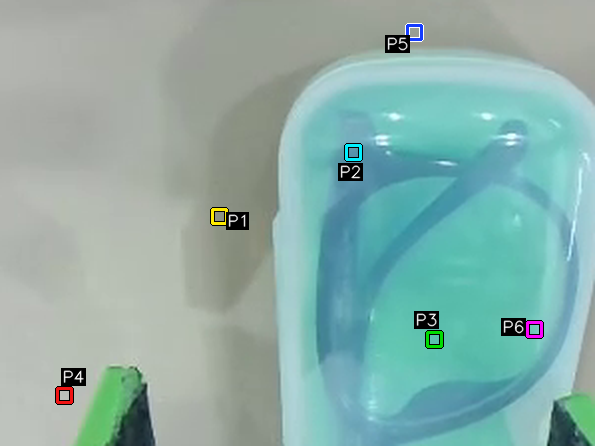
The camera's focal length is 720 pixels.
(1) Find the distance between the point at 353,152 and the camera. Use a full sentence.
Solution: The depth at the point at 353,152 is 131 mm.
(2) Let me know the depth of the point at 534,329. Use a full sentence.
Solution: Measured from the camera, the point at 534,329 is 141 mm away.
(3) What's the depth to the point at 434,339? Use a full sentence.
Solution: Seen from the camera, the point at 434,339 lies at a depth of 142 mm.
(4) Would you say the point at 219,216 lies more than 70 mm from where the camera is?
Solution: Yes.
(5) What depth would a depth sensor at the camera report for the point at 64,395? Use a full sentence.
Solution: The point at 64,395 is at a depth of 182 mm.
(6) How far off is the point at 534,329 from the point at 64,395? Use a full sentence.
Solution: The point at 534,329 lies at a distance from the point at 64,395 of about 121 mm.
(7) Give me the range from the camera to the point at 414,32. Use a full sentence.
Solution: Looking through the camera, the point at 414,32 is about 135 mm away.
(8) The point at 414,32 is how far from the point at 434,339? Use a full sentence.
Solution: The point at 434,339 and the point at 414,32 are 61 mm apart.
